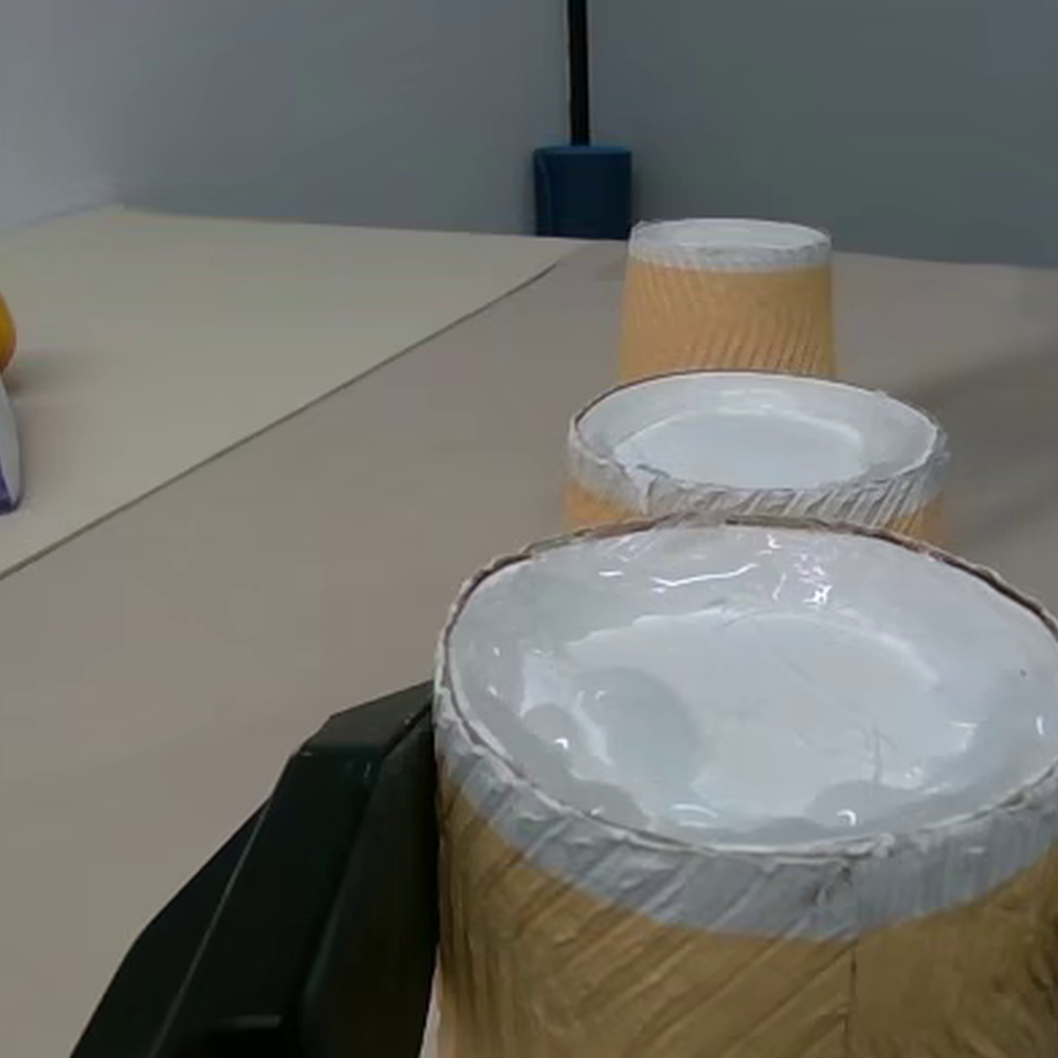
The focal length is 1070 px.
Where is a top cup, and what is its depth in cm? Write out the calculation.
Location: (724, 295)
Endpoints: (625, 301), (830, 296)
Size in the image = √((830 − 625)² + (301 − 296)²) = 205 px
Actual size ≈ 5.3 cm
Depth = focal length × actual size ÷ size in the image = 1070 × 5.3 ÷ 205 = 27.7 cm
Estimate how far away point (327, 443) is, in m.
0.376
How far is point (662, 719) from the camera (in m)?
0.080
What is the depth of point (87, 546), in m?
0.304
